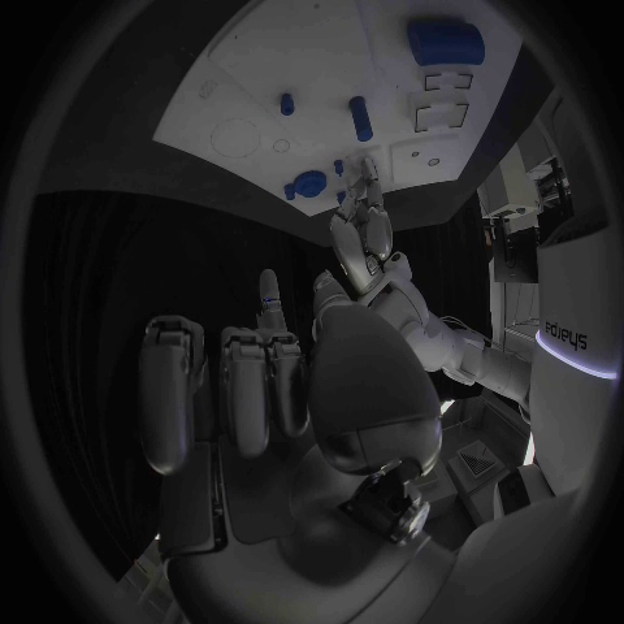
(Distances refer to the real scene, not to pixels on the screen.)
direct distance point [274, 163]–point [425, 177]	30.2 centimetres
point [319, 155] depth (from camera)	22.8 centimetres
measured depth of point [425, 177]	27.3 centimetres
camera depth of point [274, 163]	23.0 centimetres
